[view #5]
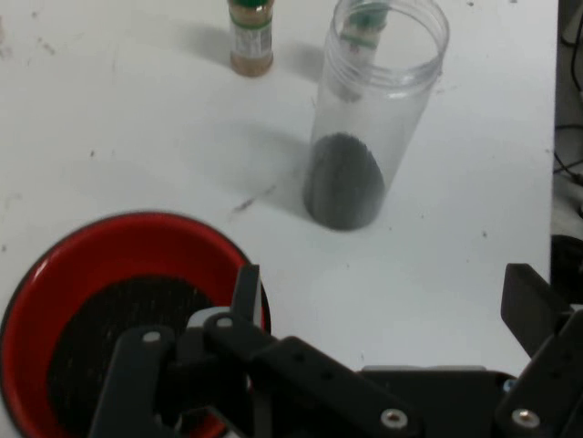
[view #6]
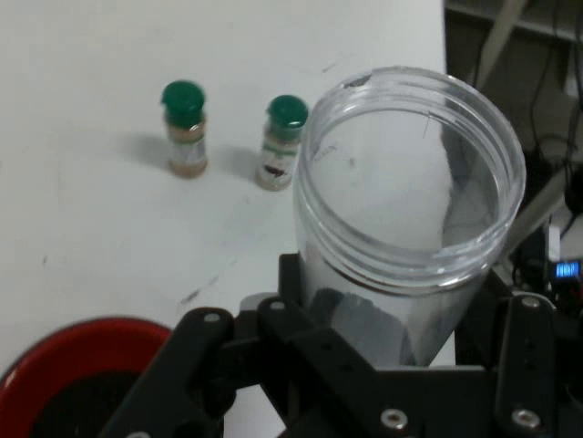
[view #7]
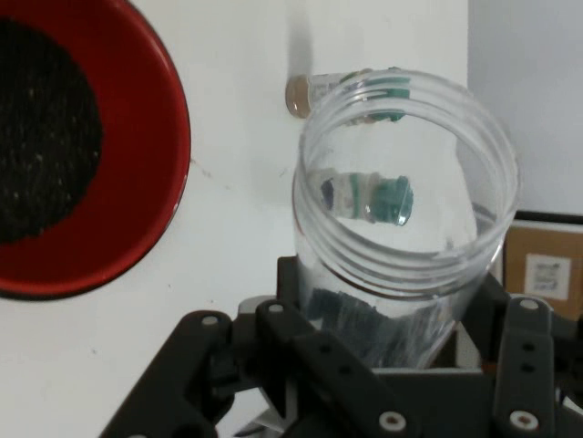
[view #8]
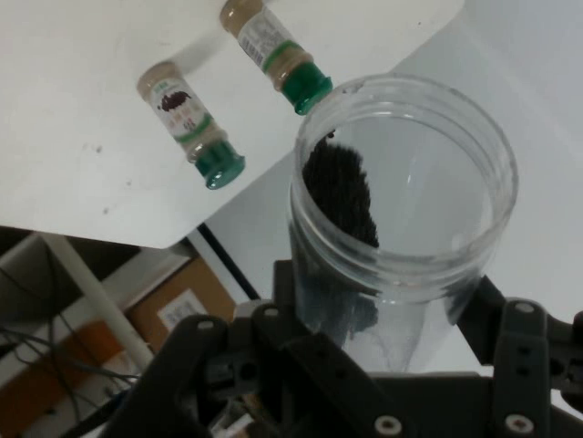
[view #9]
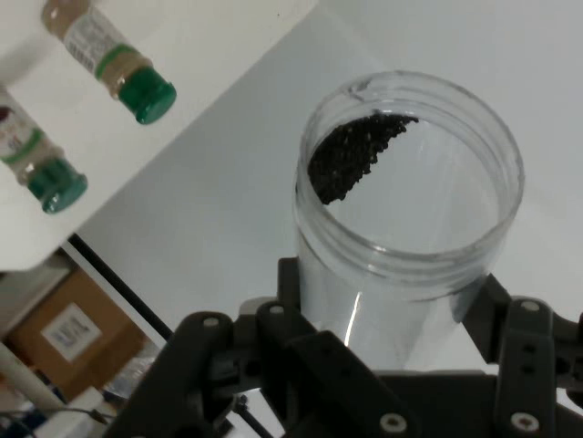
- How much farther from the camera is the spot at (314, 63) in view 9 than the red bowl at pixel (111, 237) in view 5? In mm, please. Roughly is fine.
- 633 mm
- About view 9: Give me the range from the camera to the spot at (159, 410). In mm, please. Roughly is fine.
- 106 mm
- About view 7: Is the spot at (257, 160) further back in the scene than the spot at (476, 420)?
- Yes
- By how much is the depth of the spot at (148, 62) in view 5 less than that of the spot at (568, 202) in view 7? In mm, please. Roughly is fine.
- 579 mm
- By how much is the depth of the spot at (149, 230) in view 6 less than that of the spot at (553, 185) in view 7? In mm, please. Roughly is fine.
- 560 mm
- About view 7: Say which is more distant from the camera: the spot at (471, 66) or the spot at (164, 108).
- The spot at (471, 66)
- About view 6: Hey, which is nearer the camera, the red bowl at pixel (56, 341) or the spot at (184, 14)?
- The red bowl at pixel (56, 341)
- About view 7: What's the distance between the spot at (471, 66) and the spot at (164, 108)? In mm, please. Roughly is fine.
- 888 mm
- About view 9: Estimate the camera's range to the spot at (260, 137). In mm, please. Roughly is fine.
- 1036 mm
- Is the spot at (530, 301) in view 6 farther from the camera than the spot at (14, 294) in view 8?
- No
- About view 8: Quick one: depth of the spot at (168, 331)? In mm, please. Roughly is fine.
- 1345 mm
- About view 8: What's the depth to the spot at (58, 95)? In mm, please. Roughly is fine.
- 385 mm
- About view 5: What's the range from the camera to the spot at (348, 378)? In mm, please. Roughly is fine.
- 106 mm
